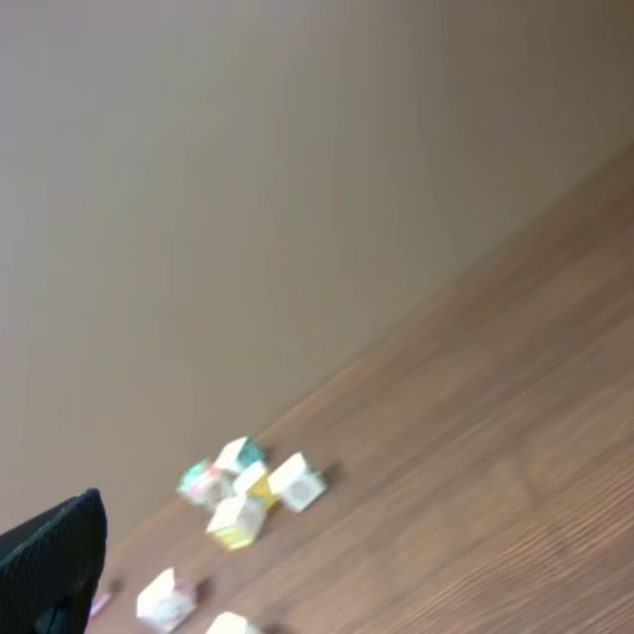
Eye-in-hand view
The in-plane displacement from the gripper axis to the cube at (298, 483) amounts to 7 cm left and 25 cm down.
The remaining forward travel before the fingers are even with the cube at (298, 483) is 30 cm.
